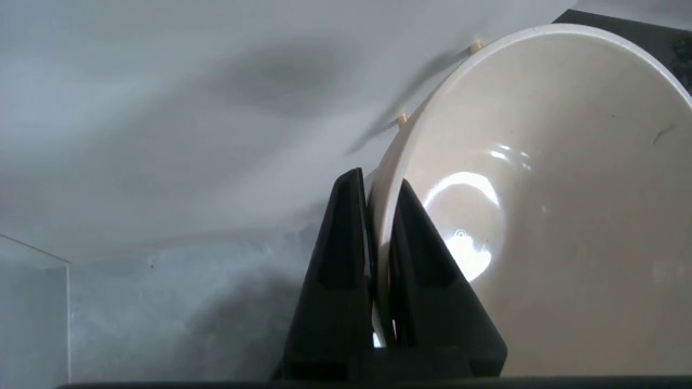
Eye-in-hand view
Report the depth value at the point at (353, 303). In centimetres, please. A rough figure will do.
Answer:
around 7 centimetres
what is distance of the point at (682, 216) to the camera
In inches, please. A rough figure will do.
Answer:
around 5 inches
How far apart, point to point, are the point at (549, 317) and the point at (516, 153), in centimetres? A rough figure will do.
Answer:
around 7 centimetres
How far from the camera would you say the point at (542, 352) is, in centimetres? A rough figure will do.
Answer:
around 15 centimetres
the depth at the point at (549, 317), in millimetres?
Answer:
around 155 millimetres
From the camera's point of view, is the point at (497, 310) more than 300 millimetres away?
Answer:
no
